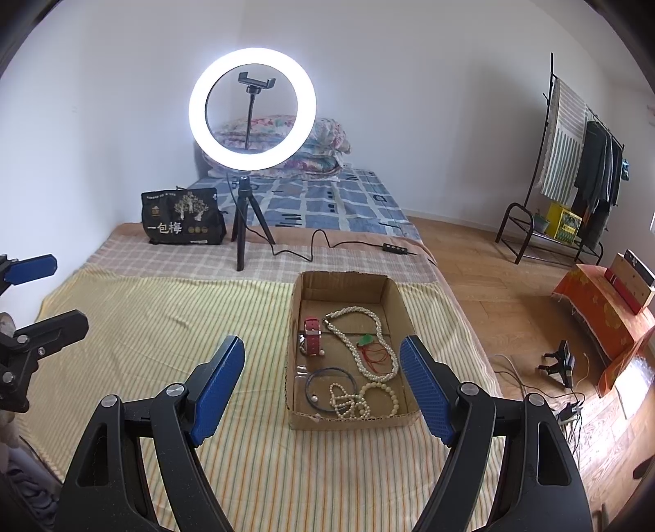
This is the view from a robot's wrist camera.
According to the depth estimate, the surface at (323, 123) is 1059 mm from the camera.
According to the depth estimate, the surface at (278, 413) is 284 mm from the camera.
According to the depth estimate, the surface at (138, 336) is 343 mm from the camera.
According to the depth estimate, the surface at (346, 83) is 1288 mm from the camera.
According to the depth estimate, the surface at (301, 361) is 353 mm from the camera.
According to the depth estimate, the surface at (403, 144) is 1524 mm from the camera.
